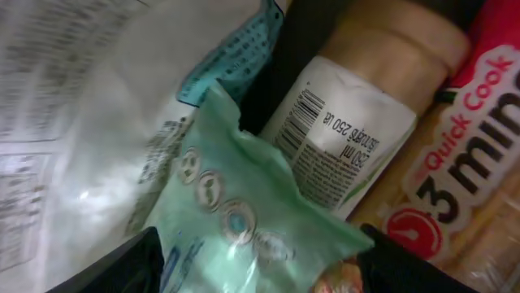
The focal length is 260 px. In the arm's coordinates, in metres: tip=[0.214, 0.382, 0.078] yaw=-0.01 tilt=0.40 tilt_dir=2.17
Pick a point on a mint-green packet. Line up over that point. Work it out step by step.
Mint-green packet: at (244, 216)
Where the gripper would land: (258, 240)
Offset right in the picture ~ -0.003 m
Offset up in the picture ~ 0.011 m
Picture right, in the arm's axes = (cos(yaw), sin(yaw)) = (cos(-0.01), sin(-0.01)) = (1.000, -0.010)
Picture up, in the arm's axes = (-sin(yaw), cos(yaw)) = (0.010, 1.000)
Move = offset right * picture right + offset up * picture up = -0.003 * (1.000, -0.010) + 0.011 * (0.010, 1.000) = (-0.003, 0.011) m
New position = tip + move = (0.214, 0.382) + (-0.003, 0.011) = (0.211, 0.393) m
Length of the move = sqrt((-0.003)**2 + 0.011**2) = 0.011 m
Lined up already (within 0.02 m)? 0.011 < 0.02, so yes
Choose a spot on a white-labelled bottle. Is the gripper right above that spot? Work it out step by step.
White-labelled bottle: at (344, 133)
Where the gripper would land: (258, 240)
Offset right in the picture ~ 0.029 m
Offset up in the picture ~ 0.038 m
Picture right, in the arm's axes = (cos(yaw), sin(yaw)) = (cos(-0.01), sin(-0.01)) = (1.000, -0.010)
Picture up, in the arm's axes = (-sin(yaw), cos(yaw)) = (0.010, 1.000)
Move = offset right * picture right + offset up * picture up = 0.029 * (1.000, -0.010) + 0.038 * (0.010, 1.000) = (0.029, 0.038) m
New position = tip + move = (0.214, 0.382) + (0.029, 0.038) = (0.243, 0.420) m
Length of the move = sqrt(0.029**2 + 0.038**2) = 0.048 m
Lined up (within 0.02 m)? 0.048 >= 0.02, so no
